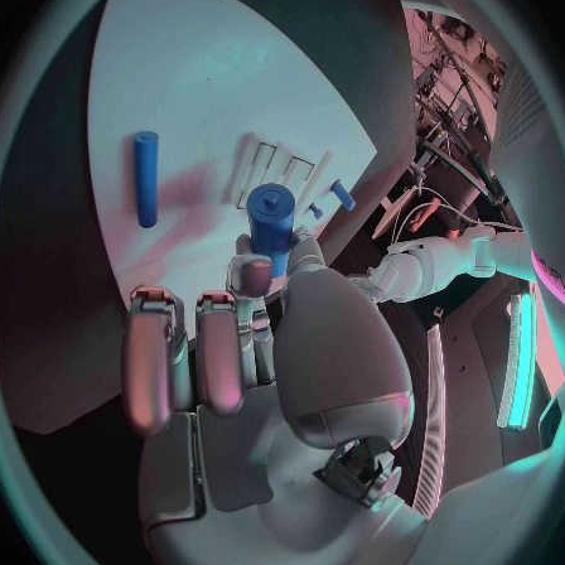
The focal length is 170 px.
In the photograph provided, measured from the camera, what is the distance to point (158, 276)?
0.491 feet

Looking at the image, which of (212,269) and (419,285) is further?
(419,285)

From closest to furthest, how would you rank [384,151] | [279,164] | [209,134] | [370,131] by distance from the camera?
[209,134], [279,164], [370,131], [384,151]

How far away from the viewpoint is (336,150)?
19.8 centimetres

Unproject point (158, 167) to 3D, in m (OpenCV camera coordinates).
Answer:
(-0.082, -0.061, 0.085)

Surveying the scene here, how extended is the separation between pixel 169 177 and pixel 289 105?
0.350ft

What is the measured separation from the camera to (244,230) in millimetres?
200

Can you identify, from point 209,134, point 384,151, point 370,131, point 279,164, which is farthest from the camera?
point 384,151

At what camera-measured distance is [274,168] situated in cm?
14.1

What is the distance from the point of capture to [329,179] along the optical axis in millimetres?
241

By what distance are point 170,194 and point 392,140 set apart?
425 mm

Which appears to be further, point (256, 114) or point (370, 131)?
point (370, 131)

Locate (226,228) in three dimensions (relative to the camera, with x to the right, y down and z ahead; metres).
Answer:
(-0.062, -0.047, 0.178)

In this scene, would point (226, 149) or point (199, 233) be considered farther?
point (199, 233)

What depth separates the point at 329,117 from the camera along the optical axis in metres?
0.148

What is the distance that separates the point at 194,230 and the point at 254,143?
84mm

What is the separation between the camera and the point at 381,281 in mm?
334

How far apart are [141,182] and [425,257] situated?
490 mm

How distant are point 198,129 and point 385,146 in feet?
1.215

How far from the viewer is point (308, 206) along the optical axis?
25.3 cm

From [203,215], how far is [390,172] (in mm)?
553

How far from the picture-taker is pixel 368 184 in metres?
0.383

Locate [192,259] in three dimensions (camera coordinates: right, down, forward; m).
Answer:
(-0.099, -0.021, 0.171)
